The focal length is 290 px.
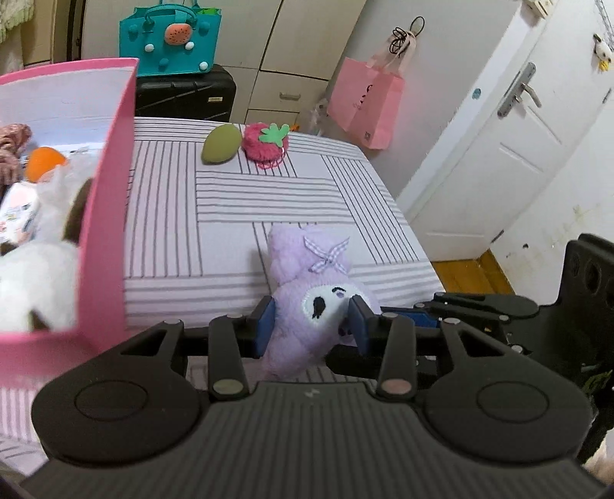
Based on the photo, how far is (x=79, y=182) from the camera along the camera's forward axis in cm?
16.5

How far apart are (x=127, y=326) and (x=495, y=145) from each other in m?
1.051

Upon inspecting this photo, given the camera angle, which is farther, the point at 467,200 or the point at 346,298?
the point at 467,200

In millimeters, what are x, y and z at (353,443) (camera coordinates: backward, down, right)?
(-39, 35, 7)

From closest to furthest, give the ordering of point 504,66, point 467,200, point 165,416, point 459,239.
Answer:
point 165,416, point 504,66, point 467,200, point 459,239

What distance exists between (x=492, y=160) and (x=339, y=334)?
1.004 metres

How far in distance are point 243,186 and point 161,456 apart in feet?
0.947

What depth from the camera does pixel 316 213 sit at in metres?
0.317

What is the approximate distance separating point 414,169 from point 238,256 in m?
0.722

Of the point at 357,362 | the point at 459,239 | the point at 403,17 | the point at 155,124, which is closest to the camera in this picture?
the point at 357,362

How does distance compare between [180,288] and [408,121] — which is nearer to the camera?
[180,288]

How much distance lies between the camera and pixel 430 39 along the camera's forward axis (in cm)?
67.0

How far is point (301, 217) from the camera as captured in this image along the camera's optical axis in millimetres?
303

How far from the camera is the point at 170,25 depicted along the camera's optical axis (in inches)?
20.85

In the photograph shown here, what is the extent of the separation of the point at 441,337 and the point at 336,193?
282 millimetres

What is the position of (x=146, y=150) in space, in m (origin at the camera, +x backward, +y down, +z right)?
(-0.282, -0.100, -0.189)

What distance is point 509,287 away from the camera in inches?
53.05

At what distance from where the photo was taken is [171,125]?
32.7 centimetres

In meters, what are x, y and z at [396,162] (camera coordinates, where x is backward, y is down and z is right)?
(-0.877, -0.243, 0.280)

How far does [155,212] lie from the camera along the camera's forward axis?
0.237 m

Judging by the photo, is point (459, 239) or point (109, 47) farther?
point (459, 239)

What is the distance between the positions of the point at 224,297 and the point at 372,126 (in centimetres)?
79.0

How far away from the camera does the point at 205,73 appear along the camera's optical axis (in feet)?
2.445
